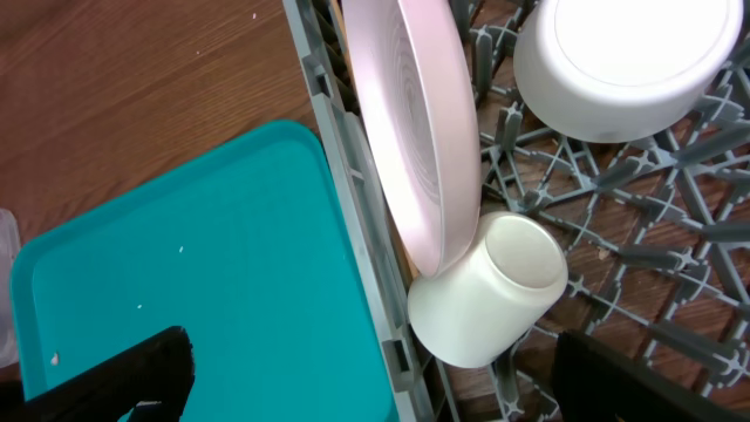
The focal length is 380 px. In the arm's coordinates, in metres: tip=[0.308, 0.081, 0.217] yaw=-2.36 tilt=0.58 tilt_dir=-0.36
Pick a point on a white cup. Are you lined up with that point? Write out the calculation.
White cup: pixel (477, 305)
Spot straight below the gripper: (430, 290)
Error right in the picture ≈ 0.025 m
Error up in the picture ≈ -0.005 m
Picture right, in the arm's axes = (cos(yaw), sin(yaw)) = (cos(-2.36), sin(-2.36)) = (-0.710, -0.704)
Picture up, in the arm's axes = (-sin(yaw), cos(yaw)) = (0.704, -0.710)
Move = error right × picture right + error up × picture up = 0.025 × (-0.710, -0.704) + (-0.005) × (0.704, -0.710) = (-0.021, -0.014) m
New position = tip + move = (0.308, 0.081) + (-0.021, -0.014) = (0.287, 0.067) m
Length of the move = √((-0.021)² + (-0.014)²) = 0.025 m
Lined up (within 0.02 m)? 0.025 ≥ 0.02, so no
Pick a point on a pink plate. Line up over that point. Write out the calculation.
Pink plate: pixel (410, 115)
Spot straight below the gripper: (430, 290)
Error right in the picture ≈ -0.014 m
Error up in the picture ≈ 0.108 m
Picture right, in the arm's axes = (cos(yaw), sin(yaw)) = (cos(-2.36), sin(-2.36)) = (-0.710, -0.704)
Picture up, in the arm's axes = (-sin(yaw), cos(yaw)) = (0.704, -0.710)
Move = error right × picture right + error up × picture up = -0.014 × (-0.710, -0.704) + 0.108 × (0.704, -0.710) = (0.086, -0.067) m
New position = tip + move = (0.308, 0.081) + (0.086, -0.067) = (0.394, 0.014) m
Length of the move = √(0.086² + (-0.067)²) = 0.109 m
Lined up before moving (within 0.02 m)? 0.109 ≥ 0.02, so no
